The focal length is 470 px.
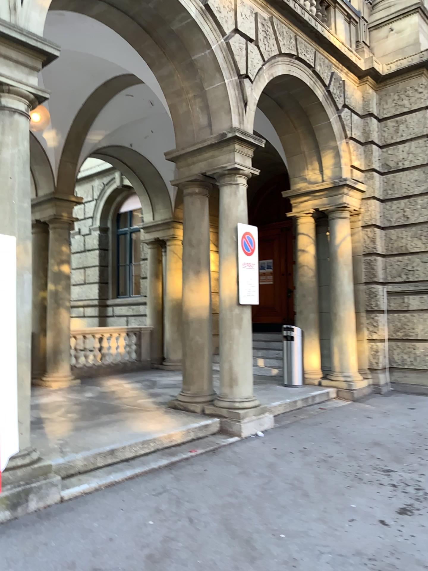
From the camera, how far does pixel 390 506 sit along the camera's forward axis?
359cm

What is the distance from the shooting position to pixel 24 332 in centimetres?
373

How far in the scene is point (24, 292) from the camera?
3.73 metres

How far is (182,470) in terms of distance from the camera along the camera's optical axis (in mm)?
4359

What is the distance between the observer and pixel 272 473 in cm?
428

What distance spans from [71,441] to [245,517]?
199 centimetres

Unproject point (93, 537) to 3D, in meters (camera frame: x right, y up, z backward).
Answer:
(-0.80, -1.74, -3.19)

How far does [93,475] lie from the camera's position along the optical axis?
13.6 ft

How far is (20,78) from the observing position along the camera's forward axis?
3.89 meters

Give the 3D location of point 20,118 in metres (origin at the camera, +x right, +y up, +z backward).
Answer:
(-1.58, 1.31, -3.88)

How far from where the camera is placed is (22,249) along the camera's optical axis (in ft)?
12.2

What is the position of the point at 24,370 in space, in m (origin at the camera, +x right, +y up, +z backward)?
(-1.48, -0.71, -3.72)

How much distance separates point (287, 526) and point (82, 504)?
1567 mm

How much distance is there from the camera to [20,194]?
3783 mm
